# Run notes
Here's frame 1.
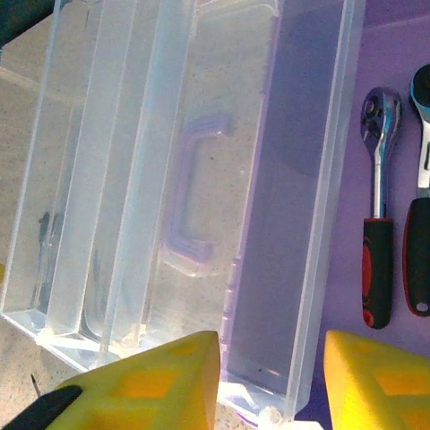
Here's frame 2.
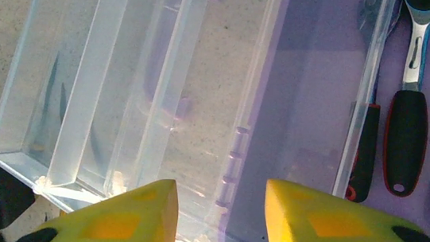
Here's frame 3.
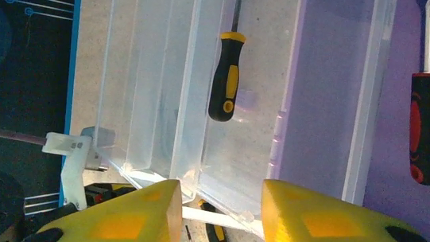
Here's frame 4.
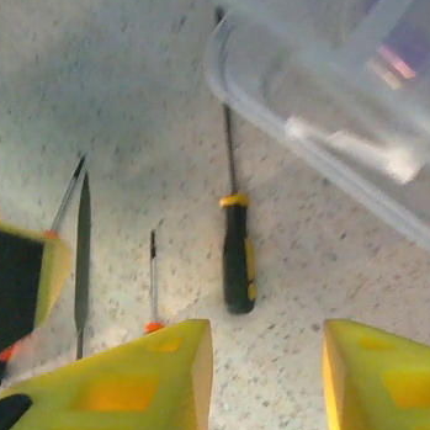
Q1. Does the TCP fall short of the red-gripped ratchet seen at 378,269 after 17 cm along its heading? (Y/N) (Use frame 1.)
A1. N

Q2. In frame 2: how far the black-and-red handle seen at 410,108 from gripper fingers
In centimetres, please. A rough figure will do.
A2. 16

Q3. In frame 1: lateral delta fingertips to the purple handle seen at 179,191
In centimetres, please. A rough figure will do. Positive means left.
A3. 9

